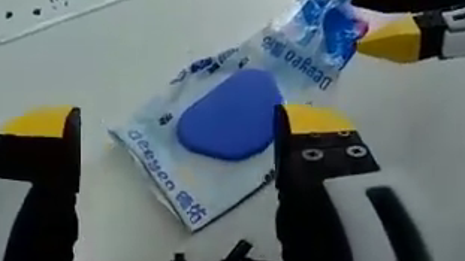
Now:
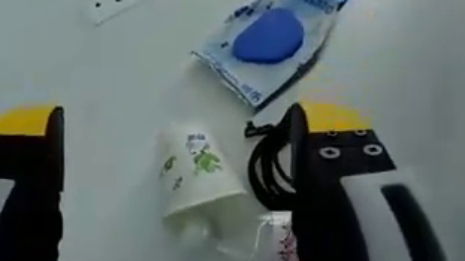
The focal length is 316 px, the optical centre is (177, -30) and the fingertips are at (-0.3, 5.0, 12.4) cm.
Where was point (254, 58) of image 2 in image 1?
[206, 150]
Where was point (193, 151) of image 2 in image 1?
out of view
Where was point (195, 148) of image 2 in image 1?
out of view
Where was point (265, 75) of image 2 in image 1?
[217, 179]
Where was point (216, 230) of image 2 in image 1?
out of view
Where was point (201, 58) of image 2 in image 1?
[122, 144]
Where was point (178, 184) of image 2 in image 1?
out of view
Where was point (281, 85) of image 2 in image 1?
[238, 200]
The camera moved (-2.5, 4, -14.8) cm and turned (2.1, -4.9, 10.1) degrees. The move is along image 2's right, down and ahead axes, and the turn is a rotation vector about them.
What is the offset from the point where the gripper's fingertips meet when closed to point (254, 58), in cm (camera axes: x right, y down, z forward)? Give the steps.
Same point in image 1: (206, 150)
Lens distortion: too large to triangulate
Depth by eye: about 36.4 cm
Right of the camera: about 9.4 cm
Down from the camera: about 10.7 cm
From the fingertips = (right, down, depth) - fingertips = (9.4, 10.7, 36.4) - (-0.3, 5.0, 12.4) = (9.7, 5.7, 24.0) cm
Is that point where the fingertips would close? no
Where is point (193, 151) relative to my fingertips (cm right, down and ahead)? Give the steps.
Same point in image 1: out of view, so can't triangulate
Depth by eye: about 22.6 cm
Right of the camera: about 1.3 cm
Down from the camera: about 14.7 cm
From the fingertips = (right, down, depth) - fingertips = (1.3, 14.7, 22.6) - (-0.3, 5.0, 12.4) = (1.6, 9.7, 10.2) cm
Is that point where the fingertips would close? no
